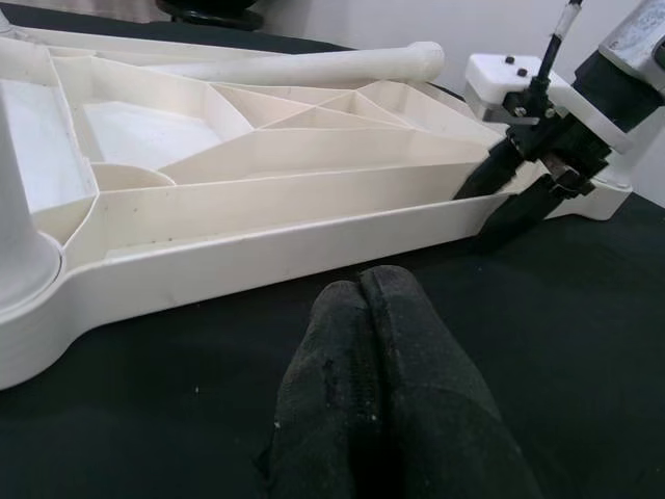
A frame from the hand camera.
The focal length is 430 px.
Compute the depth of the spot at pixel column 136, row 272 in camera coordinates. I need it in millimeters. 178
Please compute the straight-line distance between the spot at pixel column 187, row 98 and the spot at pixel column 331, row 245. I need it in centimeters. 22.0
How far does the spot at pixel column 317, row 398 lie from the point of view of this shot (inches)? 2.4
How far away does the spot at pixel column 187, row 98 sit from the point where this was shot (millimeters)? 363
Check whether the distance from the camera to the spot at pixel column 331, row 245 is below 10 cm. no
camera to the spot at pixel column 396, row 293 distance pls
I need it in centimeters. 7.9
